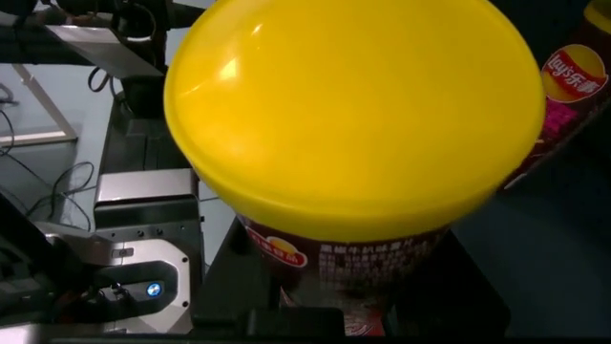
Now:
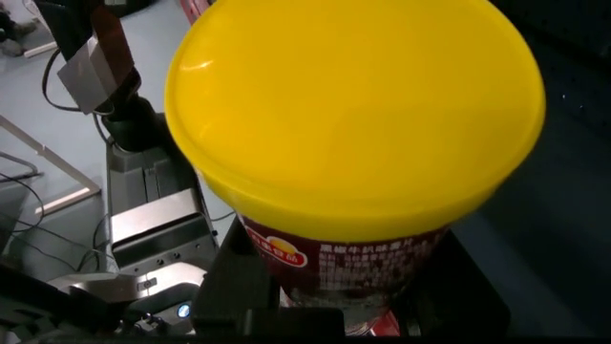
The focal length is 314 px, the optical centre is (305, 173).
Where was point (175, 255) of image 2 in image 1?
[157, 231]
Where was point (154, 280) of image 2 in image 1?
[130, 250]
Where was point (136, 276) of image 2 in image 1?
[112, 242]
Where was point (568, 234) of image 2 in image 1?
[546, 317]
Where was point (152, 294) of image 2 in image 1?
[125, 264]
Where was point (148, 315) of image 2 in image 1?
[118, 285]
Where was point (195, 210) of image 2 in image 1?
[189, 192]
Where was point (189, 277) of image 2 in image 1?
[168, 257]
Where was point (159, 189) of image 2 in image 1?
[159, 161]
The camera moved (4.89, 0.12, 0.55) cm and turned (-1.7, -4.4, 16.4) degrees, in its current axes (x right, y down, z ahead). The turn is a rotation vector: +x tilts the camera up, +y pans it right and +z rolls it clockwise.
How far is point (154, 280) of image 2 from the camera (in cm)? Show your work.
In image 1: (130, 250)
Lens distortion: small
Without the rotation = (130, 250) rotated by (1.7, 4.4, -16.4) degrees = (187, 279)
Shift in x = 187 - 154 = 33 px
Pixels from centre = 187 - 305 = -118 px
Depth = (focal length × move right - pixels from centre × move ahead) / shift = (314 × 4.89 - (-118) × 0.55) / 33 = (1535.46 - (-64.9)) / 33 = 1600.36 / 33 = 48.5 cm
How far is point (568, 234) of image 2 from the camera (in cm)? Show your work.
In image 1: (546, 317)
Lens distortion: small
Without the rotation = (546, 317) rotated by (1.7, 4.4, -16.4) degrees = (616, 234)
Shift in x = 616 - 568 = 48 px
Pixels from centre = 616 - 305 = 311 px
Depth = (focal length × move right - pixels from centre × move ahead) / shift = (314 × 4.89 - 311 × 0.55) / 48 = (1535.46 - 171.05) / 48 = 1364.41 / 48 = 28.4 cm
